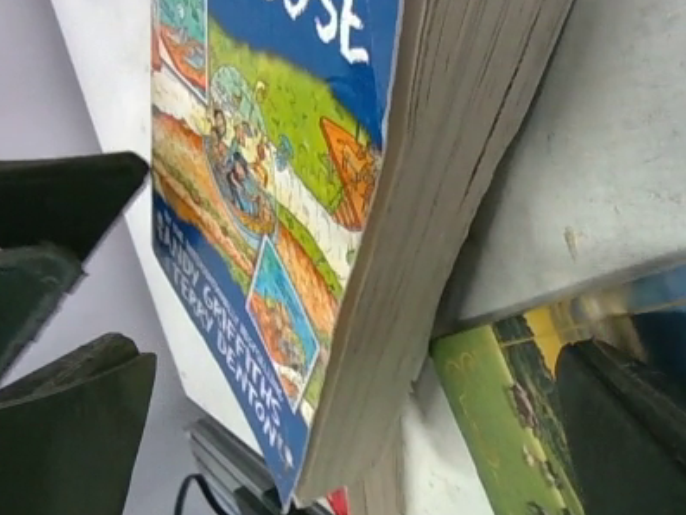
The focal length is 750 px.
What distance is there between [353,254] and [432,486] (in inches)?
5.74

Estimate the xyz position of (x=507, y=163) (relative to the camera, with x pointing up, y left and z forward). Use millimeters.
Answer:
(22, -38, 173)

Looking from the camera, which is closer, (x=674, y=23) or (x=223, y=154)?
(x=674, y=23)

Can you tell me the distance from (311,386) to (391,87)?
0.311 ft

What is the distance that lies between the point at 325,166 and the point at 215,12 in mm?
61

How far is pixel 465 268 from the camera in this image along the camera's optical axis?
0.665ft

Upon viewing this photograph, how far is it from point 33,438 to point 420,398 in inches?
6.92

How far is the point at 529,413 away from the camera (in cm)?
18.4

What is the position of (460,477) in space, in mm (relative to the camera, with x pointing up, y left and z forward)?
(-74, -40, 252)

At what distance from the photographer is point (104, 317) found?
2.536 ft

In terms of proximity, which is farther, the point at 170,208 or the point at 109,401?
the point at 170,208

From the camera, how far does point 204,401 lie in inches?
26.72

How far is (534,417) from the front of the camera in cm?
18.2

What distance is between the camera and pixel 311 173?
0.558ft

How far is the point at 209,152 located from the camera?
0.226m

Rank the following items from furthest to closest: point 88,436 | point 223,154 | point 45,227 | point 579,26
point 45,227, point 223,154, point 579,26, point 88,436

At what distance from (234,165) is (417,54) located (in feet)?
0.311

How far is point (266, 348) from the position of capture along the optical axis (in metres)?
0.227

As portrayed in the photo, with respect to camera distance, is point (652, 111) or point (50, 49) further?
point (50, 49)

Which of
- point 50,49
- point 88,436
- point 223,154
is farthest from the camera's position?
point 50,49

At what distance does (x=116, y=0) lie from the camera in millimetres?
471

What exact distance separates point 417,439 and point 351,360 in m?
0.096

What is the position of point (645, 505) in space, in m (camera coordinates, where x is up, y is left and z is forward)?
(-0.035, -0.043, 0.105)
